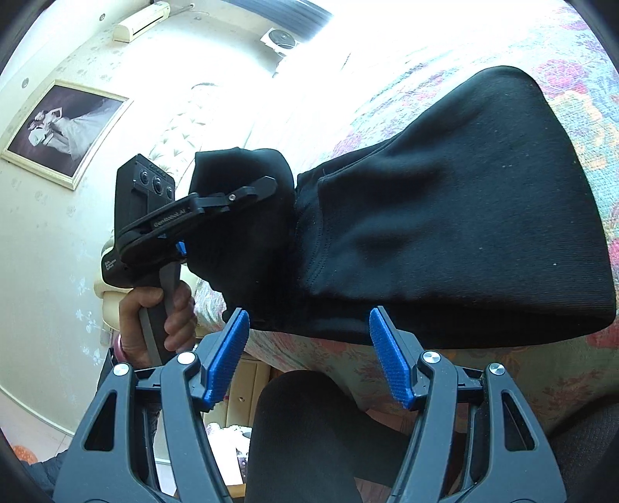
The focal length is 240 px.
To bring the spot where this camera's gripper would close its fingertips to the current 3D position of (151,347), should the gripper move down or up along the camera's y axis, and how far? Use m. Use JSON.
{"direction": "down", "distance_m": 0.058}

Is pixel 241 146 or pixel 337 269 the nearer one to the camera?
pixel 337 269

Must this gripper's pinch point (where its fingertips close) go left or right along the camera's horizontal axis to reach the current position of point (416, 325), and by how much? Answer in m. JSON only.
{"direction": "right", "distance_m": 0.072}

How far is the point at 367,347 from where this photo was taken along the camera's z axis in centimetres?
20.2

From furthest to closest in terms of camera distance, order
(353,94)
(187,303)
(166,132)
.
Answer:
(166,132)
(353,94)
(187,303)

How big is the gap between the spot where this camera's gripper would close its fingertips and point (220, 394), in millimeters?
69

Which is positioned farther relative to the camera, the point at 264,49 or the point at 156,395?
the point at 264,49

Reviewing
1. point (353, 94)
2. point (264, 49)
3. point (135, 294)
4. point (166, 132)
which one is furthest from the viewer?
point (264, 49)

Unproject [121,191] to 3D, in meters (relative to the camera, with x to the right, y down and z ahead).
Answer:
(-0.186, -0.059, 0.175)

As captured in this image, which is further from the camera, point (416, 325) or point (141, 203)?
point (141, 203)

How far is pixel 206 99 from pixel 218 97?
8.1cm

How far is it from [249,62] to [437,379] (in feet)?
9.13

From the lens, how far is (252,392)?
103.0cm

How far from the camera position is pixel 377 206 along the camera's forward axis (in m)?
0.20

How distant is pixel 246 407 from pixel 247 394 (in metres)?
0.07

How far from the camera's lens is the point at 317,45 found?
2.864ft

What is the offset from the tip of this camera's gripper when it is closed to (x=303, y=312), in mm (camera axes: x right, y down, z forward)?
(-9, 28, 120)

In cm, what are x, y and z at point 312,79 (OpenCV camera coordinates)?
(0.4, -58.4, 65.9)

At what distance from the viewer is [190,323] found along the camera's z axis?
221 mm

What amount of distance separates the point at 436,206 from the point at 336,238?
4.13 inches

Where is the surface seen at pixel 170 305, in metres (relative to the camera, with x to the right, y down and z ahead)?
(-0.136, 0.052, 0.198)

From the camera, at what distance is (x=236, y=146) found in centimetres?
127.8

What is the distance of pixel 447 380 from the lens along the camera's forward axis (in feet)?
0.20

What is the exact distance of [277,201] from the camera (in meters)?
0.23

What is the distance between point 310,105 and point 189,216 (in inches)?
21.54

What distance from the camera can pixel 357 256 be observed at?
202 mm

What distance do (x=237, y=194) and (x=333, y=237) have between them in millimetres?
100
